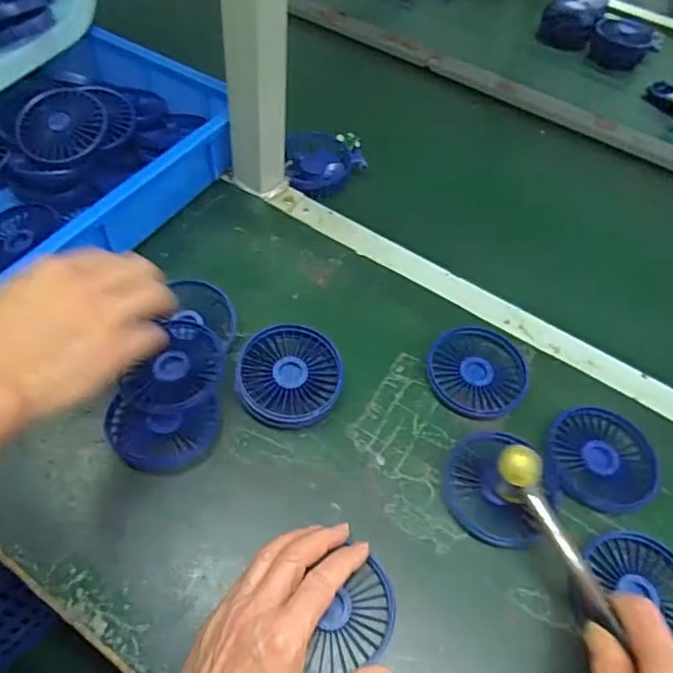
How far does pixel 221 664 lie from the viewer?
0.33m

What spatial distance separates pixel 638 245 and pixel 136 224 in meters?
0.70

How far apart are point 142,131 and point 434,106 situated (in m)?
0.46

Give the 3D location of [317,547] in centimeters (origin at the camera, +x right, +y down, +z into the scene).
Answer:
(-1.3, 14.4, 37.8)

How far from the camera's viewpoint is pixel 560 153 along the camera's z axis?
0.83 m

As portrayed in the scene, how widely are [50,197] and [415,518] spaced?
1.522ft

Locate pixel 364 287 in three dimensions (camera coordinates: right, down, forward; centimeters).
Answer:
(2.7, -4.8, 54.1)

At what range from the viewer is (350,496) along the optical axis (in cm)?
43.2

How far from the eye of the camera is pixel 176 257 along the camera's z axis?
550mm

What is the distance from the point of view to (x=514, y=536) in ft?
1.38

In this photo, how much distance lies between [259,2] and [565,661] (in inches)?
21.13

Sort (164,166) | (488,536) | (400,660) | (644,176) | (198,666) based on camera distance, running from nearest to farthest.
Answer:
(198,666)
(400,660)
(488,536)
(164,166)
(644,176)

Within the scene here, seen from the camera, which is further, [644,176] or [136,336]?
[644,176]

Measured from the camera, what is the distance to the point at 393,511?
0.43 meters

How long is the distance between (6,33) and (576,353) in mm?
682

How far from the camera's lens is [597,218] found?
0.84m

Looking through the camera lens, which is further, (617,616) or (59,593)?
(59,593)

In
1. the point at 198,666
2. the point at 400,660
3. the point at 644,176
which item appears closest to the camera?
the point at 198,666

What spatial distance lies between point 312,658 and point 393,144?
728mm

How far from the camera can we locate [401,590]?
1.295 ft

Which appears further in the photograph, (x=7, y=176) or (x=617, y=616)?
(x=7, y=176)

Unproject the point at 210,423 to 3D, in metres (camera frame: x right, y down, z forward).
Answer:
(-0.103, 0.071, 0.451)

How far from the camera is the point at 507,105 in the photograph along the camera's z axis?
0.83 metres
